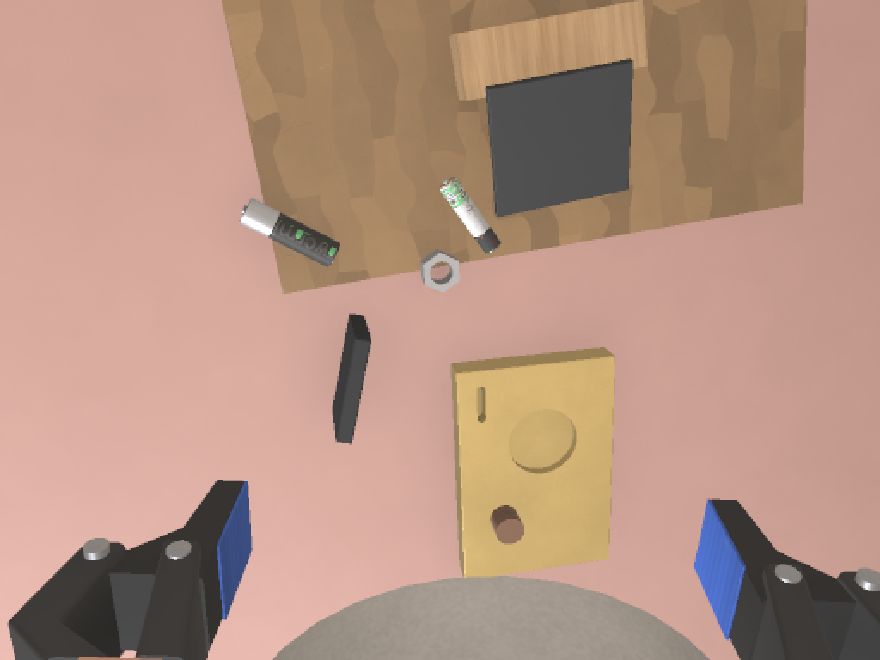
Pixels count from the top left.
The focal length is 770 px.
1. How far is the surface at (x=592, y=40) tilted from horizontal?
roughly 0°
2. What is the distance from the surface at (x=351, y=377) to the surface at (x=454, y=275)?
roughly 0.079 metres
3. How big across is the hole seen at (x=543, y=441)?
roughly 0.041 metres
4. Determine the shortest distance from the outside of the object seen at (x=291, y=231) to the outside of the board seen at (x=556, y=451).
roughly 0.091 metres
